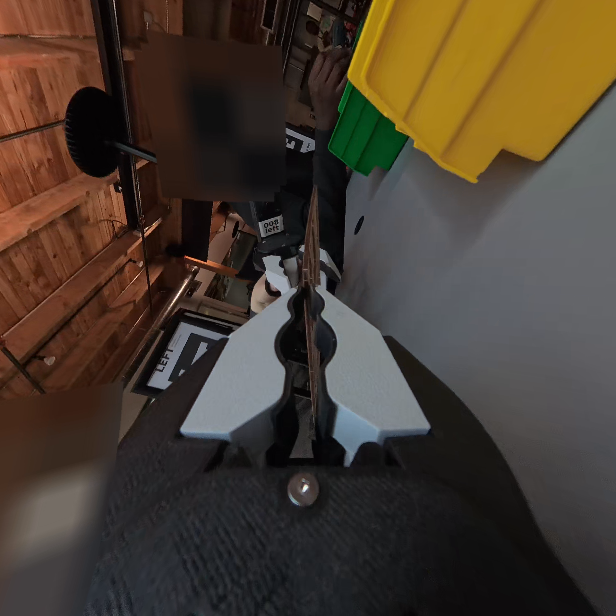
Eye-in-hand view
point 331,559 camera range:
0.04 metres.
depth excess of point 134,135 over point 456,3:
3.50 metres.
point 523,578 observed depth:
0.04 metres.
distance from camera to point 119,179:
3.60 metres.
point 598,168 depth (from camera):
0.11 metres.
